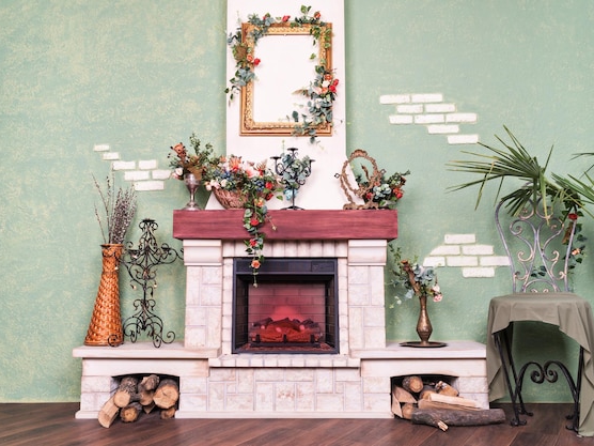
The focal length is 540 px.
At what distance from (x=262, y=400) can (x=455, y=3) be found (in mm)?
2888

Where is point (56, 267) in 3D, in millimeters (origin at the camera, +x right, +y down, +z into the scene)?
(-1551, 289, 3474)

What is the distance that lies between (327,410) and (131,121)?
2.22m

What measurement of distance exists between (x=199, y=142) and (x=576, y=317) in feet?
7.51

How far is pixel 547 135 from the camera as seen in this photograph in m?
3.57

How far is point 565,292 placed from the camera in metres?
2.96

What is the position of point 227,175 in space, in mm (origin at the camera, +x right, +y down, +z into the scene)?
(-404, -271, 3114)

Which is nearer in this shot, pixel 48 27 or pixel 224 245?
pixel 224 245

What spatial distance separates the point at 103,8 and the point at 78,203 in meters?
1.36

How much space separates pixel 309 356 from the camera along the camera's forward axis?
2965mm

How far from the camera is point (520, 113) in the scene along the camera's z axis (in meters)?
3.59

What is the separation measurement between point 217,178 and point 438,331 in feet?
5.52

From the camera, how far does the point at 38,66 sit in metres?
3.65

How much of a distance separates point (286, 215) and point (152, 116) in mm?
1266

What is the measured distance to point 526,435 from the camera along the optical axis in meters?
2.54

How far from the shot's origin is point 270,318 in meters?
3.30

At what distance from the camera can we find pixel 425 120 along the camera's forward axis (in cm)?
360

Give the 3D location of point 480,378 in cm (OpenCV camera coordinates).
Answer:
(100, 84, 294)

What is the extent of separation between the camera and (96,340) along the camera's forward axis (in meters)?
3.09
